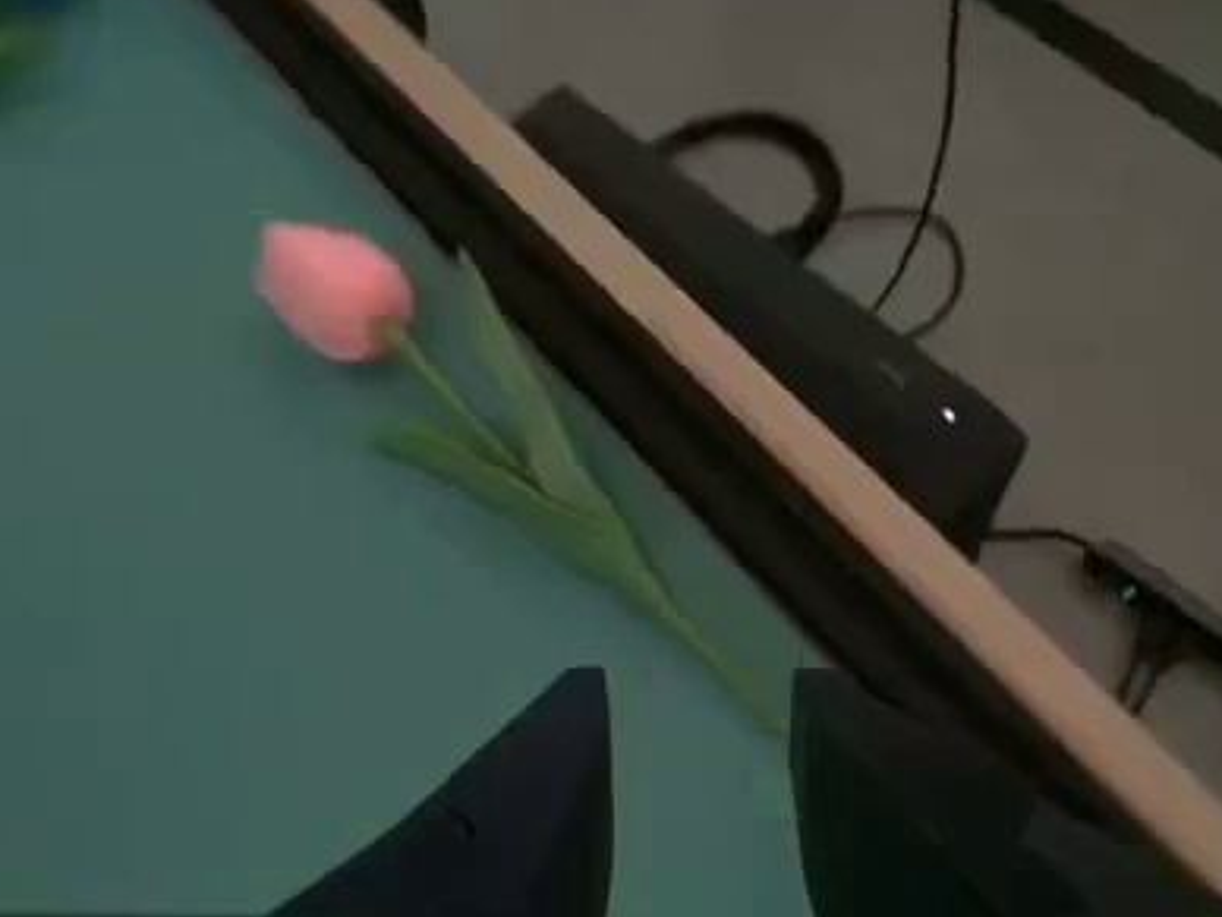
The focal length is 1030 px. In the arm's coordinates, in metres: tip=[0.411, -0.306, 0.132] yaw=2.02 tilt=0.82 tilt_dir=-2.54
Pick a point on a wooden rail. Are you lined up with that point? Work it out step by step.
Wooden rail: at (855, 499)
Going straight down, the gripper lands at: (749, 871)
Offset right in the image ≈ 0.029 m
Offset up in the image ≈ 0.081 m
Image right, in the arm's axes = (cos(yaw), sin(yaw)) = (cos(2.02), sin(2.02)) = (-0.434, 0.901)
Image up, in the arm's axes = (-sin(yaw), cos(yaw)) = (-0.901, -0.434)
Move = offset right · image right + offset up · image up = 0.029 · (-0.434, 0.901) + 0.081 · (-0.901, -0.434) = (-0.086, -0.009) m
Target = tip + move = (0.411, -0.306) + (-0.086, -0.009) = (0.325, -0.315) m
Distance to move = √((-0.086)² + (-0.009)²) = 0.086 m
Lined up (within 0.02 m)? 0.086 ≥ 0.02, so no
